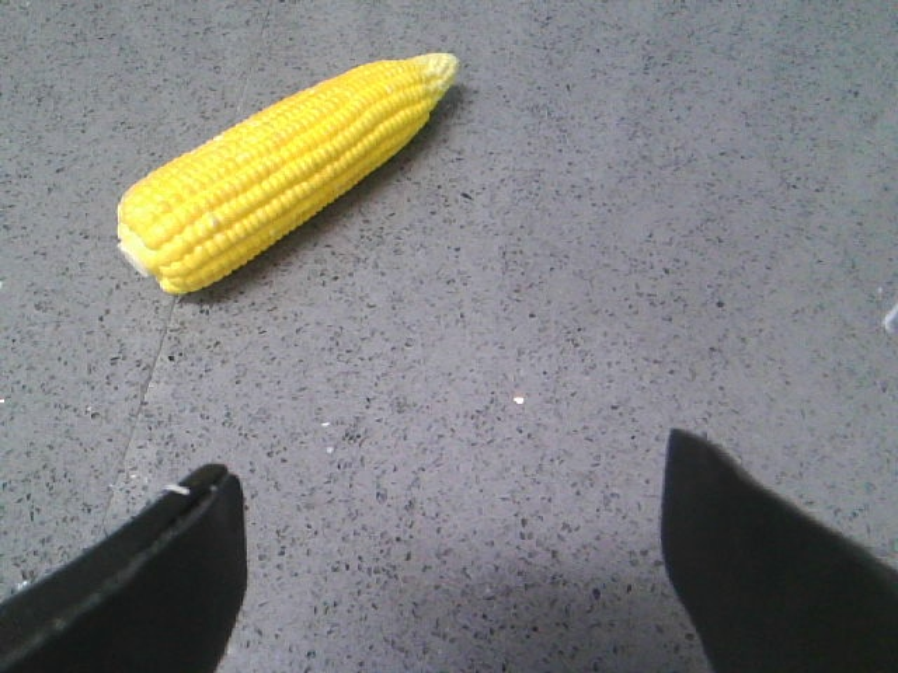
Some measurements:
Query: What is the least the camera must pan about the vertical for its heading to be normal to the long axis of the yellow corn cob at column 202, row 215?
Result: 46 degrees
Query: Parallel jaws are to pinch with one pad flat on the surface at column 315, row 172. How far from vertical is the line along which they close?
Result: 63 degrees
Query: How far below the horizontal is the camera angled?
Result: 58 degrees
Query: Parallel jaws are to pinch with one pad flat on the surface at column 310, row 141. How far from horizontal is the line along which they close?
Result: 61 degrees
